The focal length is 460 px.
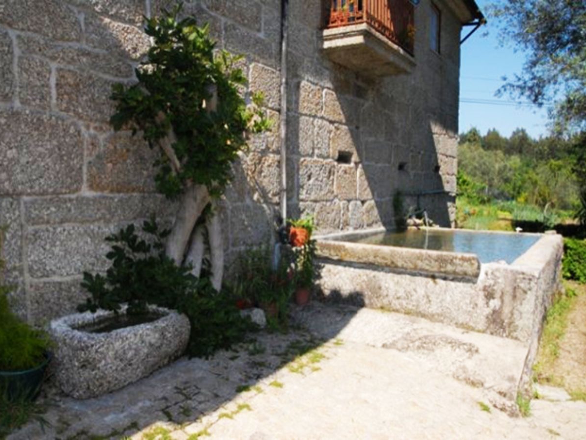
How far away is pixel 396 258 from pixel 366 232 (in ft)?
7.17

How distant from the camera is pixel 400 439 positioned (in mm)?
2192

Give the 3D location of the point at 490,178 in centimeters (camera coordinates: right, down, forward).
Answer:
(1186, -248, 2780)

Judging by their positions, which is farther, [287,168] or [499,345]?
[287,168]

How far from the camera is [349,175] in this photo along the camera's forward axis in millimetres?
5765

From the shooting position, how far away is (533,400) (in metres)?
3.04

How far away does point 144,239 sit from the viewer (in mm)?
3290

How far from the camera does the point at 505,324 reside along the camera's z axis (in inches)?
132

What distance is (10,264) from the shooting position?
8.19ft

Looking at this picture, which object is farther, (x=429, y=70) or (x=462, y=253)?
(x=429, y=70)

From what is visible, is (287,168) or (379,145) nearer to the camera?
(287,168)

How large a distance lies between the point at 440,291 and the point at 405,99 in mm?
4312

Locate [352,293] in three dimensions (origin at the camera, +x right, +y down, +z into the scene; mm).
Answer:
(526, 652, 4100)

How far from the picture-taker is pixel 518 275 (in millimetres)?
3300

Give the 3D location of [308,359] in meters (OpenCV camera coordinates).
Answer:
(0.11, 0.92, 3.07)

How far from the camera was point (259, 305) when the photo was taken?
12.6 ft

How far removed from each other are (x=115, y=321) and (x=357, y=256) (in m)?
2.06

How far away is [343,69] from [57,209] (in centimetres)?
386

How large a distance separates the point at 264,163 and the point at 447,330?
7.06ft

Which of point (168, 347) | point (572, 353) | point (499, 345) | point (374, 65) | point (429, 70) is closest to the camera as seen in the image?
point (168, 347)

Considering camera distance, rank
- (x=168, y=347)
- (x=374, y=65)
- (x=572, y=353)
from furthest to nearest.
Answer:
1. (x=374, y=65)
2. (x=572, y=353)
3. (x=168, y=347)

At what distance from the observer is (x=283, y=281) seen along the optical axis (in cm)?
407

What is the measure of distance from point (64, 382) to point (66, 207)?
1.00 m
